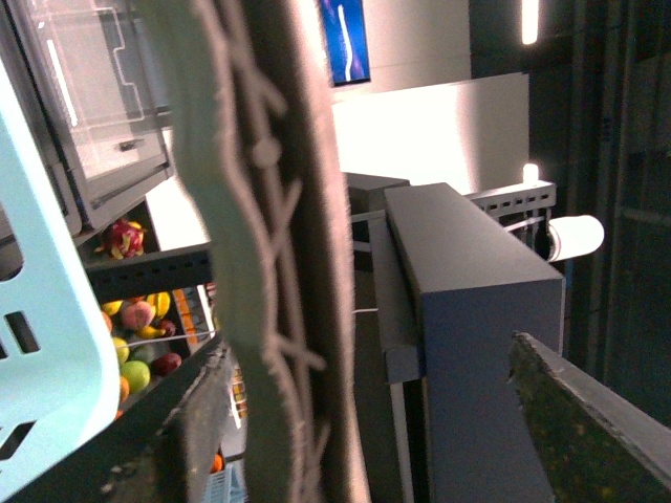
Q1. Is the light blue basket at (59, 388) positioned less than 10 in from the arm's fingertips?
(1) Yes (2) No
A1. 1

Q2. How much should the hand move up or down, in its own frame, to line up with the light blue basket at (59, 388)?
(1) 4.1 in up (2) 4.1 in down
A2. 2

